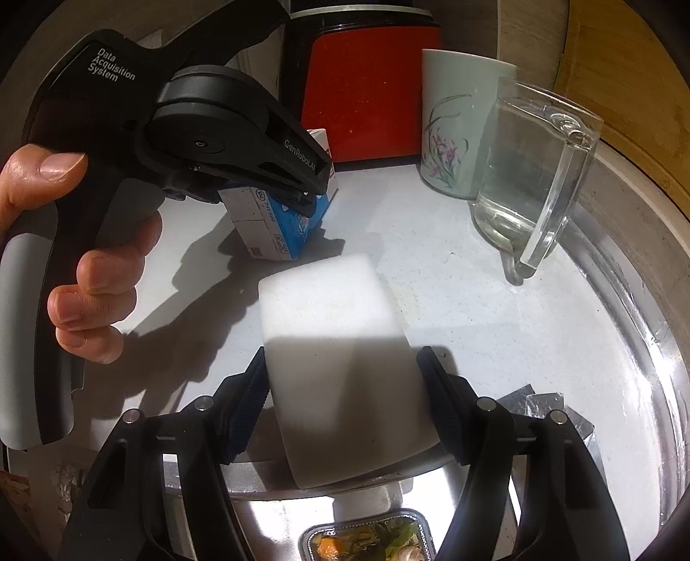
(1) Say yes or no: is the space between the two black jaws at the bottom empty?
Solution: No, there is a white block between them.
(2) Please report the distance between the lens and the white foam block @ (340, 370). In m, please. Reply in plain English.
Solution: 0.097 meters, roughly.
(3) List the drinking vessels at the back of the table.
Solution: Pale green floral cup, clear glass
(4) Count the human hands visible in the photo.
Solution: One
